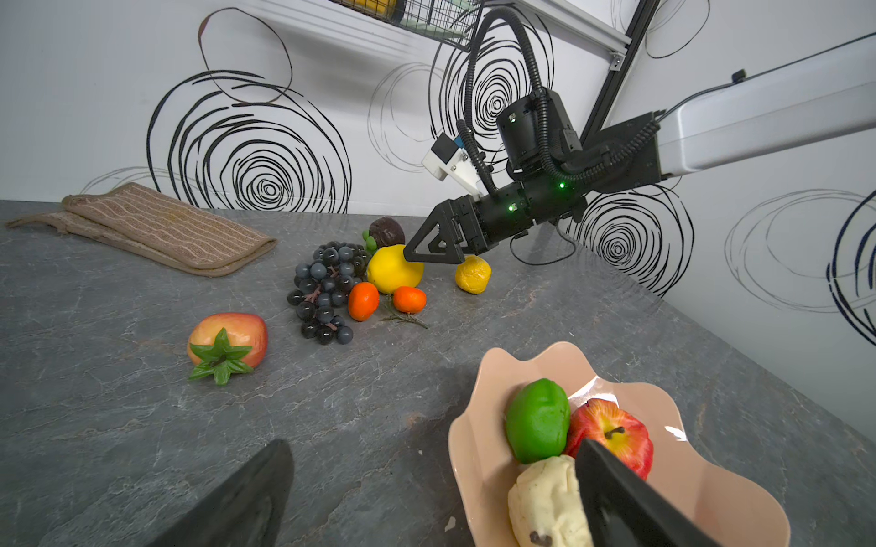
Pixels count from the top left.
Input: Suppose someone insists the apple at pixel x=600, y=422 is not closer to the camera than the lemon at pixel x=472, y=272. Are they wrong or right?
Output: wrong
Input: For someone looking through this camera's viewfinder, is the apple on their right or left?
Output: right
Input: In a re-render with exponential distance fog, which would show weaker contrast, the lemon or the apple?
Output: the lemon
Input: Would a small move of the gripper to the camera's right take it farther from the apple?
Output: no
